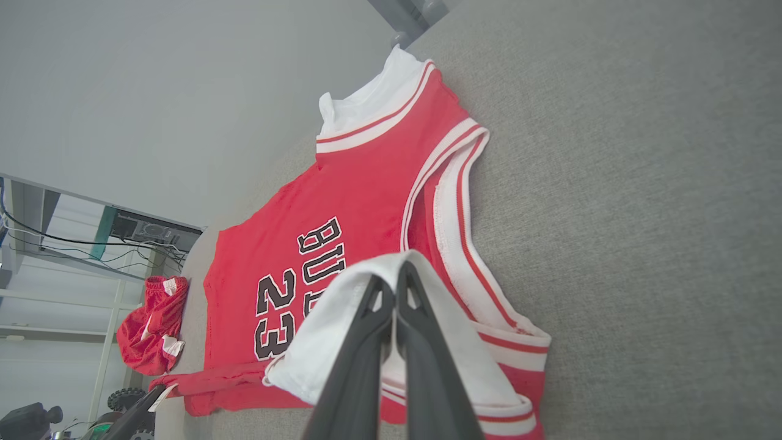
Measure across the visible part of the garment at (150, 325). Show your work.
True span ≈ 16.9 cm
Edges: (147, 374), (155, 276)
Span in the image = √((155 - 147)² + (374 - 276)²) = 98 px
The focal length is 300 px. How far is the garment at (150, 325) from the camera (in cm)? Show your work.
Distance from the camera = focal length × true span / span in the image = 300 × 16.9 / 98 = 51.7 cm
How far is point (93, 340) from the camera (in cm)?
175.6
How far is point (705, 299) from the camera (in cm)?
11.2
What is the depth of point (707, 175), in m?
0.120
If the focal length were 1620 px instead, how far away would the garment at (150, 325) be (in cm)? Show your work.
Distance from the camera = focal length × true span / span in the image = 1620 × 16.9 / 98 = 279.4 cm
